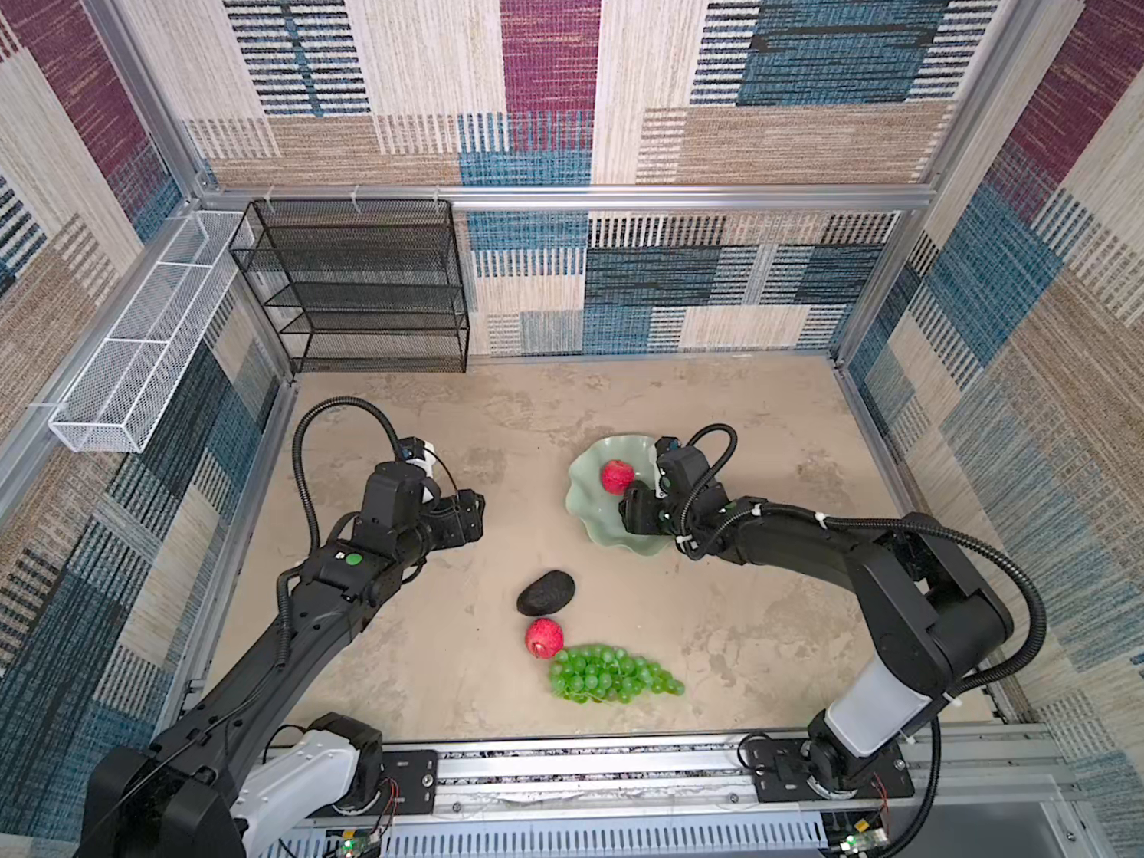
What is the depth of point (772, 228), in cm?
105.3
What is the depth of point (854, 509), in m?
1.007
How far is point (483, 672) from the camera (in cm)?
83.2
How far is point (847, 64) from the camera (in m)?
0.830
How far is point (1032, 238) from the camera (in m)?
0.782
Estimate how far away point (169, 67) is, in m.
0.818
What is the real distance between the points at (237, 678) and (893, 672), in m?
0.552
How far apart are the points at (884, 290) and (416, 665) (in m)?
1.071
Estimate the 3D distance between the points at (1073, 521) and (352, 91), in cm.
112.8
